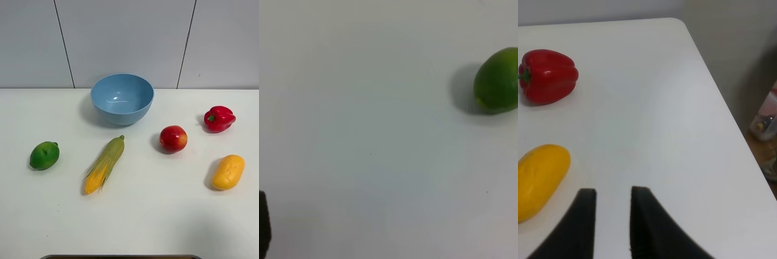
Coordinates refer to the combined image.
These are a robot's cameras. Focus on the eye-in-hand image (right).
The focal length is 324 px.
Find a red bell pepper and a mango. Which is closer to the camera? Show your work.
Red bell pepper: at (548, 75), depth ≈ 48.5 cm
Mango: at (530, 182), depth ≈ 38.4 cm
Compare the depths: 38.4 < 48.5
Closer: mango
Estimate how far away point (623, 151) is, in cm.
47.3
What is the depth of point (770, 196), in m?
0.428
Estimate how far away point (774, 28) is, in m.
0.865
